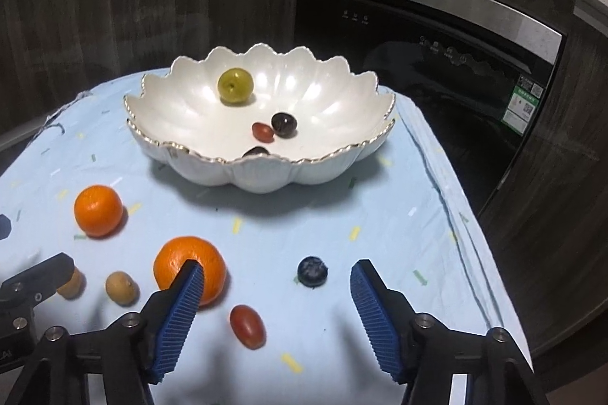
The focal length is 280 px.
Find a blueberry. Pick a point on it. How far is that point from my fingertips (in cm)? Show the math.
Where the fingertips would meet: pixel (279, 265), depth: about 12.9 cm
Blueberry: pixel (312, 272), depth: about 18.5 cm
Ahead = object depth - fingertip depth = 18.5 - 12.9 = 5.6 cm
Right of the fingertips: about 2.3 cm
Down from the fingertips: about 2.1 cm
Total distance = sqrt(ahead^2 + right^2 + down^2) = sqrt(5.6^2 + 2.3^2 + 2.1^2) = 6.4 cm
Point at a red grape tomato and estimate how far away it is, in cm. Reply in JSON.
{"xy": [247, 327], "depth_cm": 15.2}
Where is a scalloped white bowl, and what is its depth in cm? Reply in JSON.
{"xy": [260, 174], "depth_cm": 19.5}
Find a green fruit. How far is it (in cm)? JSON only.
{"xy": [234, 84], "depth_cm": 34.3}
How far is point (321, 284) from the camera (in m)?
0.190
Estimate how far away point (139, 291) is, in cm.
17.5
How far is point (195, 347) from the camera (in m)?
0.151
